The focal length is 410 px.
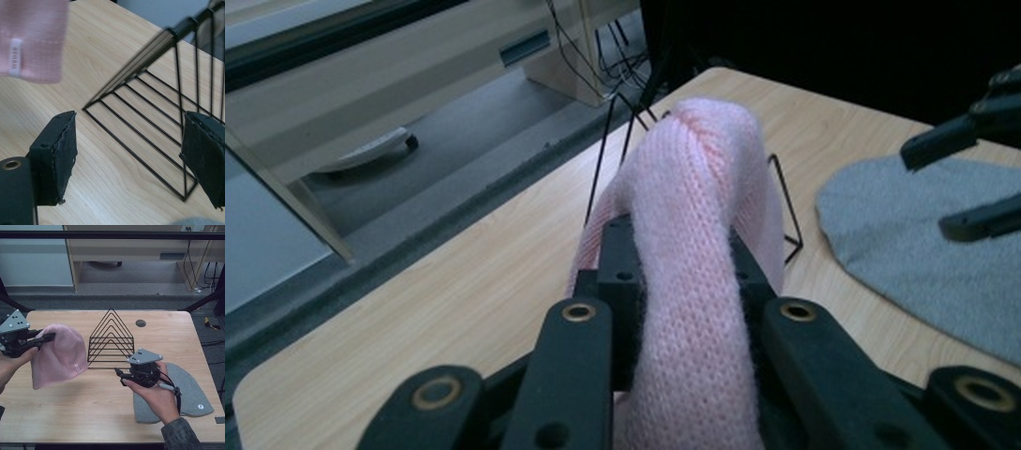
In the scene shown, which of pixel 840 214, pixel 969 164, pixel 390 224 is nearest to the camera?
pixel 840 214

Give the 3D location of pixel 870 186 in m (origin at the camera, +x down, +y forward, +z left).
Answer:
(-0.045, 0.473, -0.288)

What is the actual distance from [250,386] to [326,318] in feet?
3.151

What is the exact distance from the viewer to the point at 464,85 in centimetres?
138.5

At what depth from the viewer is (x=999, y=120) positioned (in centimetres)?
24.1

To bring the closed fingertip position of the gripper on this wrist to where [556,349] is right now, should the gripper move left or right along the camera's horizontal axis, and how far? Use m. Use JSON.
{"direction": "left", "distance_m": 0.020}

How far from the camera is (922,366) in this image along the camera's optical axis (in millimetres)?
334

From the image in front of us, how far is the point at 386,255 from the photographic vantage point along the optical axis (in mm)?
1353

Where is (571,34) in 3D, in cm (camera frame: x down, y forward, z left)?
(-74.9, 159.5, 20.6)

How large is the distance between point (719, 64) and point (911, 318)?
1.552m

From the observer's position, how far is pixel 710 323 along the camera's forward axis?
0.248 ft

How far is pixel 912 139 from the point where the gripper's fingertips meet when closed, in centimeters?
24.5

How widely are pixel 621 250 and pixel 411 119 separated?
1444 mm

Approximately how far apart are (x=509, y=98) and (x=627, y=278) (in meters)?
2.091

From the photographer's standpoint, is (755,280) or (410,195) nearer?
(755,280)

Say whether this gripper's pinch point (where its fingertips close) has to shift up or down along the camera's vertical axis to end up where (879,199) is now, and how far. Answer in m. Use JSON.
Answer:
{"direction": "up", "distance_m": 0.036}

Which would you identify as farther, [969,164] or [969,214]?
[969,164]

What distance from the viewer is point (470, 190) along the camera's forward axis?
5.037 ft

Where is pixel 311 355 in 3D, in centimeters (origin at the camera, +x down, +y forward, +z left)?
(13.6, 42.2, 32.5)

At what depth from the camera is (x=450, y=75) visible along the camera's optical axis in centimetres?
133.9

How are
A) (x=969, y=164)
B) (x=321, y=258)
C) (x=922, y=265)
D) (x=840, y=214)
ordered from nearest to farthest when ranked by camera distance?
(x=922, y=265), (x=840, y=214), (x=969, y=164), (x=321, y=258)

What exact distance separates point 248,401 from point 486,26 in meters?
1.270

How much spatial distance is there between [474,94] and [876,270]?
2072 mm

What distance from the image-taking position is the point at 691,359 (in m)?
0.074

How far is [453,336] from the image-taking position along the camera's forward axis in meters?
0.415

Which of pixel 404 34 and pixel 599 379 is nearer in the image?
pixel 599 379

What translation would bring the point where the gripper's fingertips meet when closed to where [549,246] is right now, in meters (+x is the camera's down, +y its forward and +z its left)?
(0.018, 0.372, 0.099)
